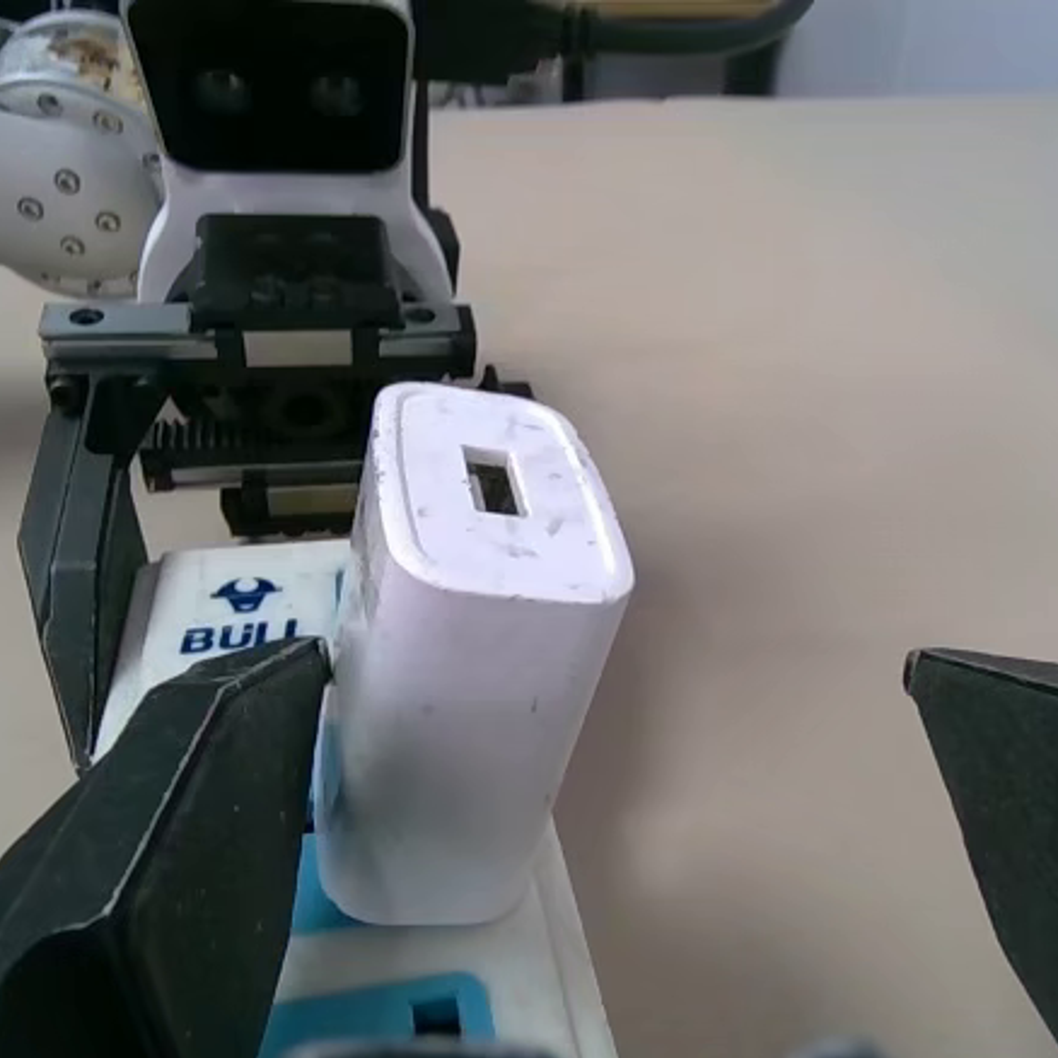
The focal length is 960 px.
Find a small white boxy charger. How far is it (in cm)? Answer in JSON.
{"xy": [491, 573], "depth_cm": 8.5}
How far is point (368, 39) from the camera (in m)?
0.149
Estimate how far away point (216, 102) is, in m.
0.153
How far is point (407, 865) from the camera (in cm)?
9.9
